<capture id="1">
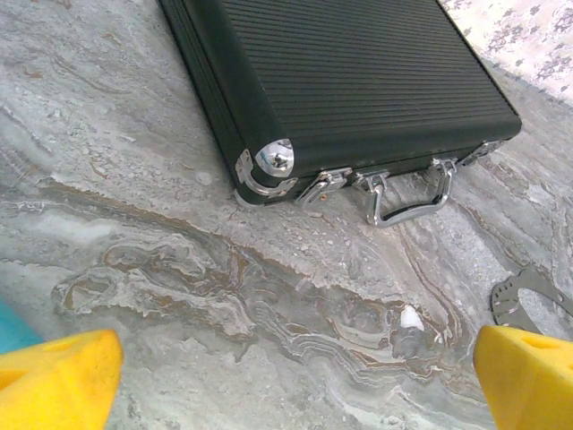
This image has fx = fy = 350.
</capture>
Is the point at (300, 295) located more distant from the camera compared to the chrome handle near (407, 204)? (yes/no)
no
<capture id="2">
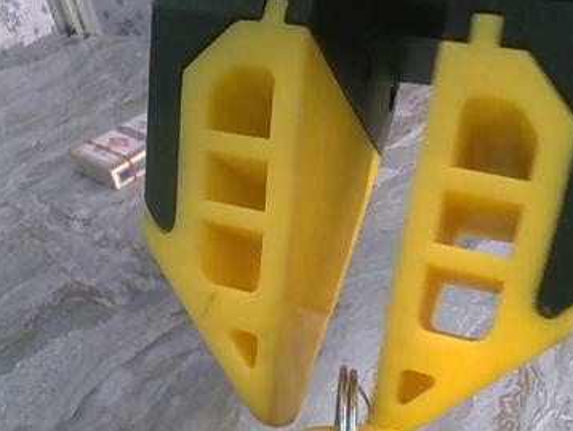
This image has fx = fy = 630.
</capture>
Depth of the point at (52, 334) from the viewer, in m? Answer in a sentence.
The range from the camera to the point at (52, 334) is 0.381 metres.
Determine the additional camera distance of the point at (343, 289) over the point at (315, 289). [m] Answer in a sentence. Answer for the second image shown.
The camera's distance to the point at (343, 289) is greater than its distance to the point at (315, 289) by 0.264 metres.
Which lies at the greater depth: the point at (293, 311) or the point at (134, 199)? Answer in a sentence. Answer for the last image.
Of the point at (293, 311) and the point at (134, 199), the one sitting further away is the point at (134, 199).
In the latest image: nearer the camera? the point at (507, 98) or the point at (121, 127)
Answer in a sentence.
The point at (507, 98) and the point at (121, 127) differ in depth, and the closer of them is the point at (507, 98).
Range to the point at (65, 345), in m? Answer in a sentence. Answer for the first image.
The distance between the lens and the point at (65, 345) is 0.082 metres.
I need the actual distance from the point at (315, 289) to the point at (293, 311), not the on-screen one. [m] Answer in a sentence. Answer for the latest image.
From the point at (315, 289) to the point at (293, 311) it is 0.011 metres.
